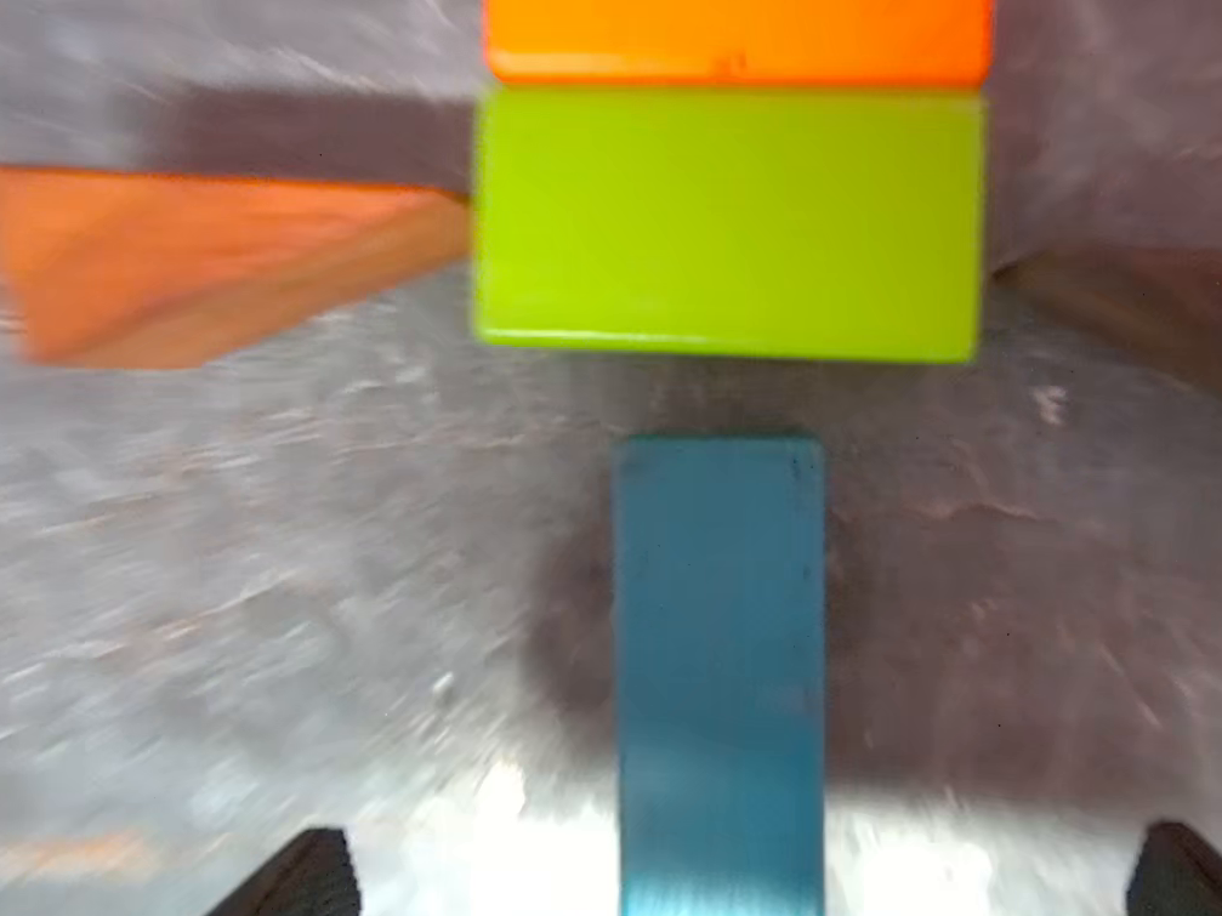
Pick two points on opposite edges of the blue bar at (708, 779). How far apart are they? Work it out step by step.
Actual span ≈ 2.9 cm
Edge pixels: (618, 780), (823, 778)
Span in the image = √((823 − 618)² + (780 − 778)²) = 205 px
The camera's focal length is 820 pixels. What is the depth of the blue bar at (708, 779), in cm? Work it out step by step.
Distance = focal length × actual span ÷ span in the image = 820 × 2.9 ÷ 205 = 11.6 cm
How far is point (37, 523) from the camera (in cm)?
13.7
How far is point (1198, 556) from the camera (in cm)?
12.5
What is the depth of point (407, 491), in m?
0.132
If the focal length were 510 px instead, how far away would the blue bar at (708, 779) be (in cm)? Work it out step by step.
Distance = focal length × actual span ÷ span in the image = 510 × 2.9 ÷ 205 = 7.2 cm
